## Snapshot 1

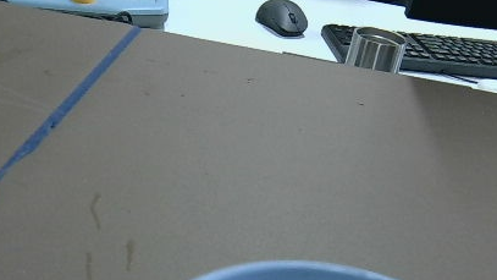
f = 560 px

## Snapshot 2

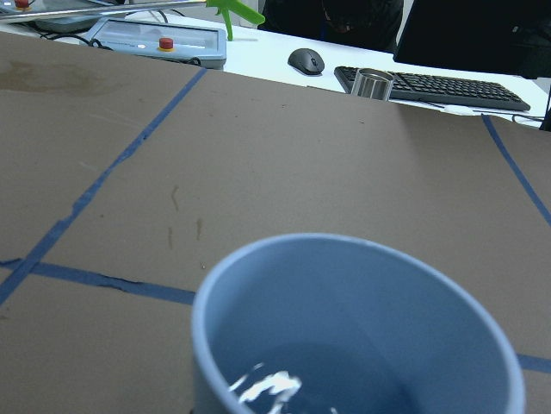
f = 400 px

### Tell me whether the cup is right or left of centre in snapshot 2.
right

